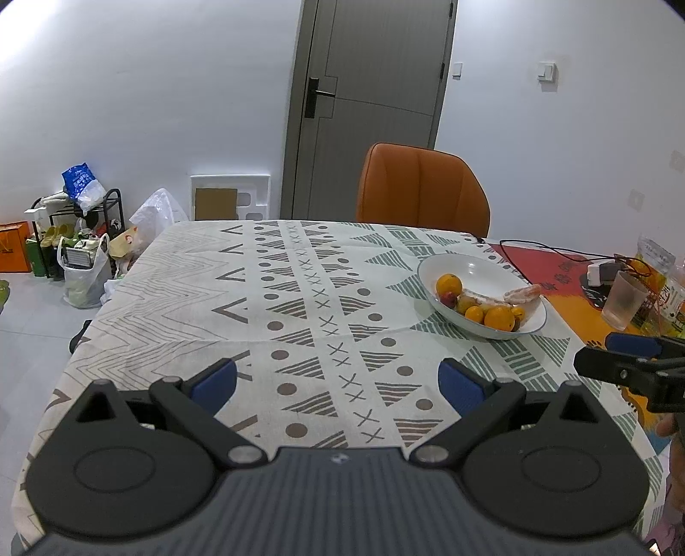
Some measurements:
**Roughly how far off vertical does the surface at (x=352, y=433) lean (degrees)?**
90°.

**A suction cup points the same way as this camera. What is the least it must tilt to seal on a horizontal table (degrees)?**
59°.

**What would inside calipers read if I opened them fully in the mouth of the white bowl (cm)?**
19 cm.

